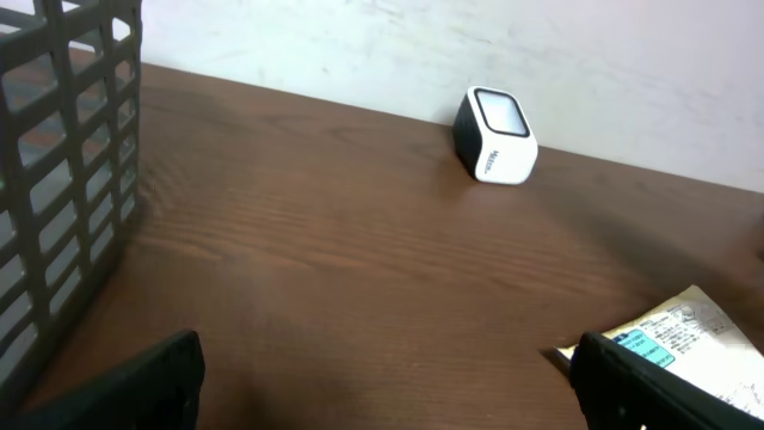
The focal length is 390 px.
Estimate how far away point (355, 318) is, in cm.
29.3
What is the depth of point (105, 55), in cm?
18.4
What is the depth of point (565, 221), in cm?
49.4
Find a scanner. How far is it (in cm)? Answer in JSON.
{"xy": [496, 134], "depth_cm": 48.7}
